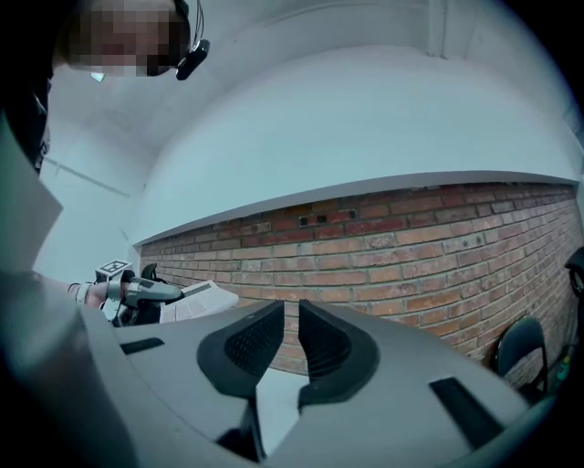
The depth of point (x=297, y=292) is 52.0 cm.
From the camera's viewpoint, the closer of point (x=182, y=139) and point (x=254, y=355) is point (x=254, y=355).
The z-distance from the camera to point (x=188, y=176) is 82.6 cm.
